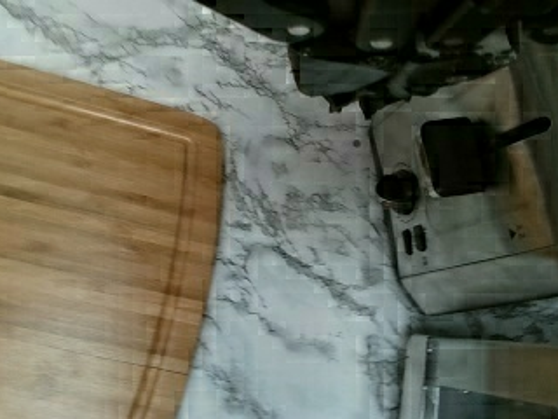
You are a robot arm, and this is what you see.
Operator: I want to know how far the round knob near [398, 187] is from the camera. Give it in mm. Roughly is fine.
Robot: 343
Operator: Please tell me the depth of the black lever near [455, 156] as seen from the camera. Give it in mm. Roughly is fine.
Robot: 262
Operator: What's the depth of pixel [197, 222] in this frame? Give it in mm. Roughly is fine.
Robot: 350
Operator: How far back from the lens is pixel [171, 240]? Give it in mm. Roughly is fine.
Robot: 344
Operator: Which one is less deep in the scene, pixel [489, 91] or pixel [398, 245]?
Robot: pixel [489, 91]
Operator: The black lever near [455, 156] and pixel [489, 91]: distance? Give it in mm. Roughly is fine.
Robot: 34
Operator: How far back from the lens is pixel [379, 393]? Give it in mm. Roughly is fine.
Robot: 372
